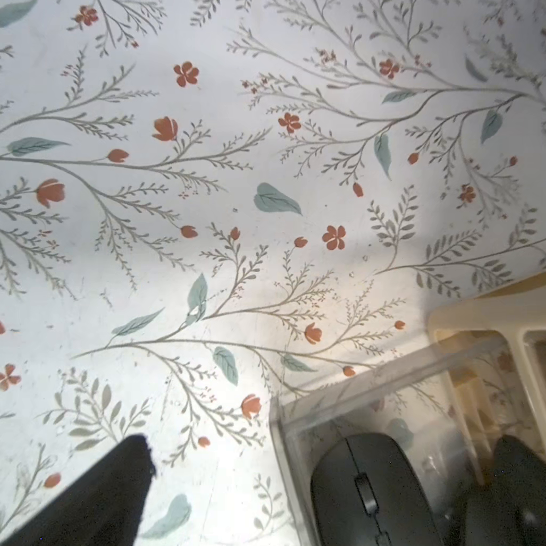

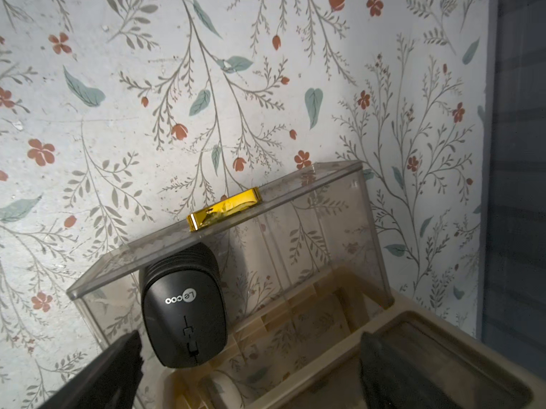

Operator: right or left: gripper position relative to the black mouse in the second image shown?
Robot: right
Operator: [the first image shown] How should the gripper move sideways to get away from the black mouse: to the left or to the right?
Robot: left
